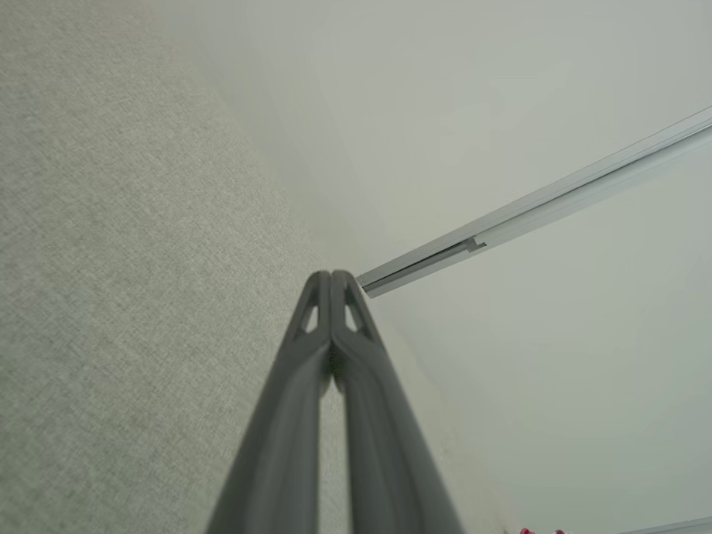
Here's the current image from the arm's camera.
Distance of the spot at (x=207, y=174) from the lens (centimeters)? 27.9
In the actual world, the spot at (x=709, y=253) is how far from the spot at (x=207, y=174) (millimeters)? 831
